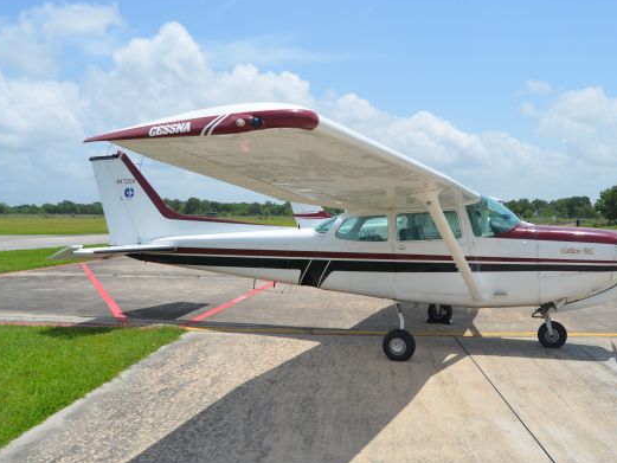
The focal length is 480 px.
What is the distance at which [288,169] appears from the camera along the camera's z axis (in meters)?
4.33

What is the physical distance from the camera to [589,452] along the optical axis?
3.44m

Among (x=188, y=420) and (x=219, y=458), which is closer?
(x=219, y=458)

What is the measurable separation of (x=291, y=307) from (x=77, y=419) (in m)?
5.41

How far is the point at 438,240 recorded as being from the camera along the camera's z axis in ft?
20.5

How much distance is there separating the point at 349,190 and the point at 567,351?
3.63 metres

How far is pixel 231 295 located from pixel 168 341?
13.3 ft

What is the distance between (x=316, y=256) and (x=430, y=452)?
3.74 meters

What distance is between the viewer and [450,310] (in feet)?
25.4

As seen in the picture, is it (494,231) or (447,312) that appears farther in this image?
(447,312)

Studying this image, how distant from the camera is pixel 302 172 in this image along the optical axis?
4474 mm

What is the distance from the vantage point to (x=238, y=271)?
24.3 ft

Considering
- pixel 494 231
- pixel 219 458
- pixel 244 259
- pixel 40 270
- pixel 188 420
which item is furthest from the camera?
pixel 40 270

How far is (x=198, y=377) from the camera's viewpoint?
5.20 metres

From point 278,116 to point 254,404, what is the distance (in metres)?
2.74

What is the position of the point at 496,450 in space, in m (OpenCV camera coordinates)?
(1.42, 1.65, 3.51)

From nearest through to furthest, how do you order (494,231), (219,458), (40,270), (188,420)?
(219,458)
(188,420)
(494,231)
(40,270)

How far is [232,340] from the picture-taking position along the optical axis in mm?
6749

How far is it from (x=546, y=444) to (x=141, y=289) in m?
9.79

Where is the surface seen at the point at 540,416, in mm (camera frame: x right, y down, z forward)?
(2037, 1621, 4074)

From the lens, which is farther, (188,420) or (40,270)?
(40,270)

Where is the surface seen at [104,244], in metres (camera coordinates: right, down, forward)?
(-12.11, 0.78, 28.98)

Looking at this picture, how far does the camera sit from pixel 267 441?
3708 millimetres
